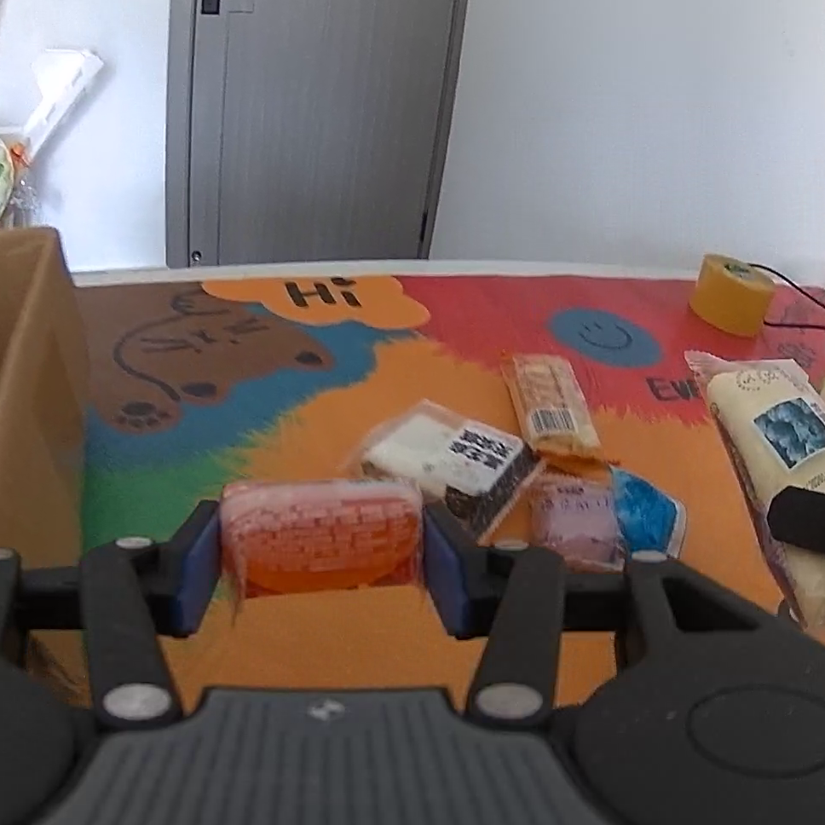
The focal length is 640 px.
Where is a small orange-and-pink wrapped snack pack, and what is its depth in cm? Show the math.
Position in the image: (321, 539)
Endpoints: (320, 481), (325, 590)
Span in the image = √((325 − 320)² + (590 − 481)²) = 109 px
Physical span ≈ 2.5 cm
Depth = focal length × physical span / span in the image = 640 × 2.5 / 109 = 14.7 cm
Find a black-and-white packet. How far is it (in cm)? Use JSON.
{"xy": [452, 465], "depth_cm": 26.6}
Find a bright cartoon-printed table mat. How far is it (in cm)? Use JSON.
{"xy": [298, 640], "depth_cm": 22.0}
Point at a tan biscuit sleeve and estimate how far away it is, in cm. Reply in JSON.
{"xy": [550, 397], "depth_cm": 32.8}
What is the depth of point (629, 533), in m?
0.246
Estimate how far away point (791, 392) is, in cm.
19.7
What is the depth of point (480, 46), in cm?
161.5
